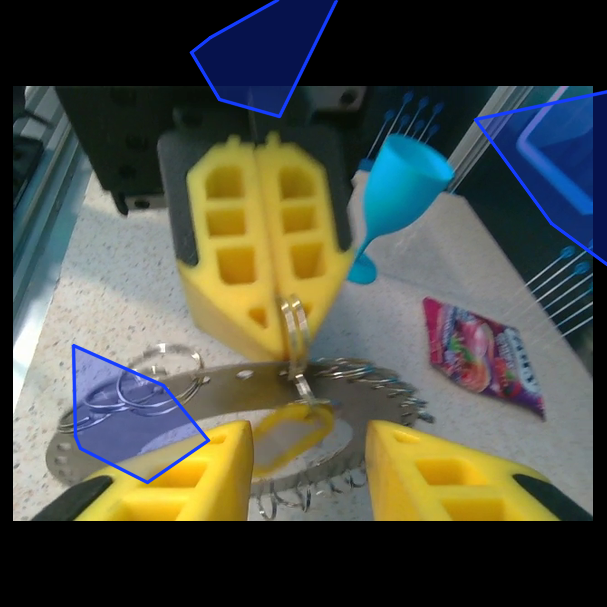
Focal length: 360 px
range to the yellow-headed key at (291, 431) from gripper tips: 1 inch
